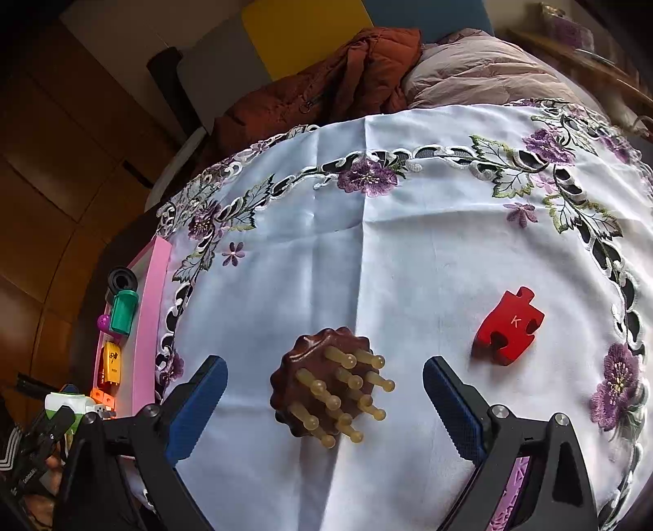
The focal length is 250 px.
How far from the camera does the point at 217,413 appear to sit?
173 mm

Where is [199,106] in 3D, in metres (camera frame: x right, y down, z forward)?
(-0.505, -0.720, 0.723)

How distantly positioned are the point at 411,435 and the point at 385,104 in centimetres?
51.8

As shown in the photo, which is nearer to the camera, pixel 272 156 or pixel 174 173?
pixel 272 156

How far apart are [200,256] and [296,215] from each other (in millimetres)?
137

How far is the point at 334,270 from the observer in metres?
0.192

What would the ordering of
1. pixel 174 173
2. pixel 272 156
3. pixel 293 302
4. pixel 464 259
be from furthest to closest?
pixel 174 173, pixel 272 156, pixel 293 302, pixel 464 259

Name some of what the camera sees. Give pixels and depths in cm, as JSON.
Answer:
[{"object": "brown massager", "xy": [323, 388], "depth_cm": 10.7}]

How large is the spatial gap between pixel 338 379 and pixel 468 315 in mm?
92

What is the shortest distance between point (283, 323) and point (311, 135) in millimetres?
264

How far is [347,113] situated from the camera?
0.436m

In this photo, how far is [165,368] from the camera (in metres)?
0.229

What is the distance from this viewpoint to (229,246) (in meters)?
0.248

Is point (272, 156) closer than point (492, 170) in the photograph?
No

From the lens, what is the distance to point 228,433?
0.161 metres

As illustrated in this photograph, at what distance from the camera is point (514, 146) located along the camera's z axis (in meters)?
0.170

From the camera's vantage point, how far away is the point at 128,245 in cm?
48.8

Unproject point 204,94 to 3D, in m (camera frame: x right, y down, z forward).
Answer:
(-0.468, -0.742, 0.676)
